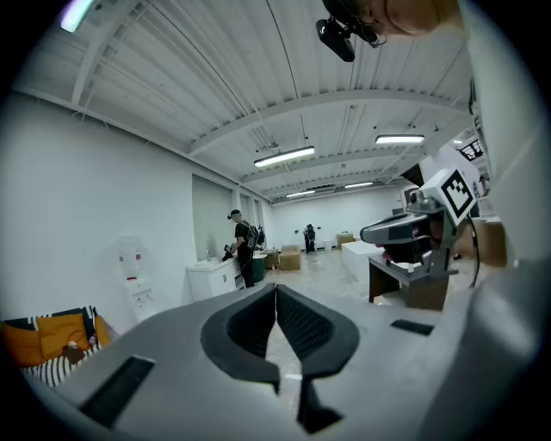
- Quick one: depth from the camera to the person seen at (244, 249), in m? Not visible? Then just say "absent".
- 2.30 m
